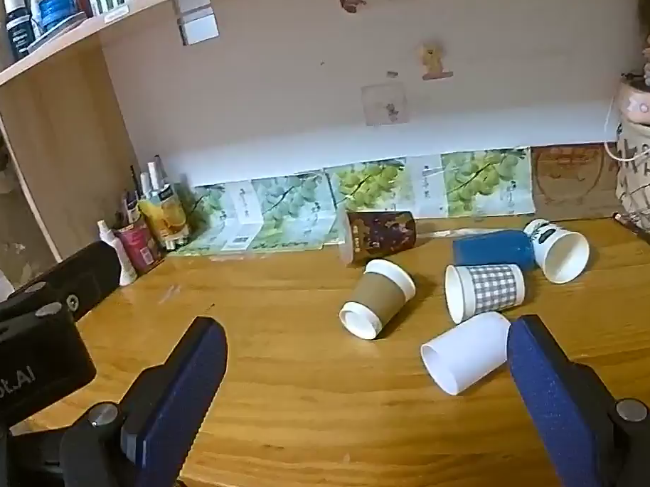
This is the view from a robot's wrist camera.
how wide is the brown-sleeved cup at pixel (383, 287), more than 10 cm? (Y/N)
N.
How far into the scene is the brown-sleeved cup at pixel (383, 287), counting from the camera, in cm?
52.3 cm.
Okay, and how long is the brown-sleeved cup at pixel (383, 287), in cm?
10.1 cm.
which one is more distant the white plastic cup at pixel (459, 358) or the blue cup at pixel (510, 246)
The blue cup.
